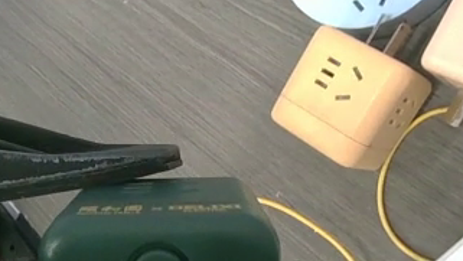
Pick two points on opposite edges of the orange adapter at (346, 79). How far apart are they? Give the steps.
True span ≈ 6.8 cm
Endpoints: (304, 55), (413, 117)
Apparent span = √((413 − 304)² + (117 − 55)²) = 125 px
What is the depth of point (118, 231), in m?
0.128
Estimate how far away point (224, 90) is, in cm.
39.4
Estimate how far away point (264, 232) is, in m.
0.129
